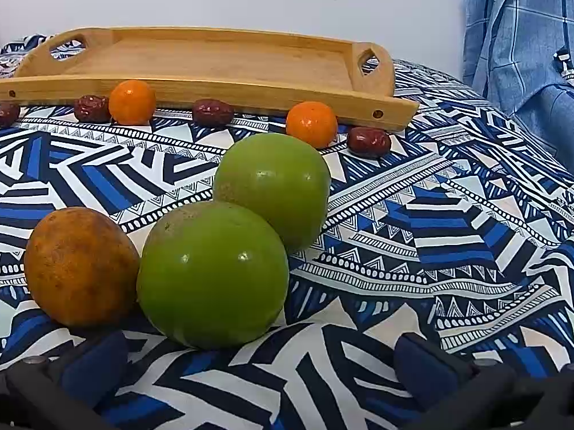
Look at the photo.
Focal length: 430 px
Query: For the shortest reach from an image edge to the patterned cloth at (466, 240), should the arm enter from the left or right edge?
Result: right
Query: Does `assert z(the green fruit at (213, 273)) >= z(the small orange at (311, 121))` pass, with z the distance along the camera's optical axis?
Result: no
Query: Pushed sideways the long way to the frame's border, which border does the patterned cloth at (466, 240) hit, left or right?
Result: left
